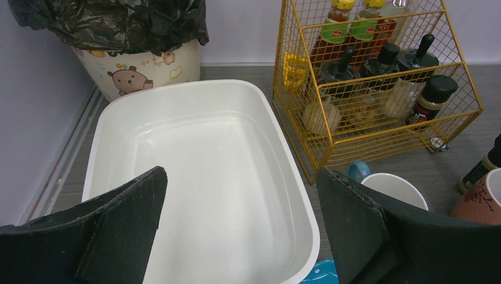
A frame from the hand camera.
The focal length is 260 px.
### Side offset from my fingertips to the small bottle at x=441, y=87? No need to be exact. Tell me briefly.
0.28m right, more or less.

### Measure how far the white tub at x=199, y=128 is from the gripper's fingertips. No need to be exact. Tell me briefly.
Around 0.36m to the white tub at x=199, y=128.

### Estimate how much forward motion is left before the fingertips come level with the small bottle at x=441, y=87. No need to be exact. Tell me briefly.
Looks like 0.22m.

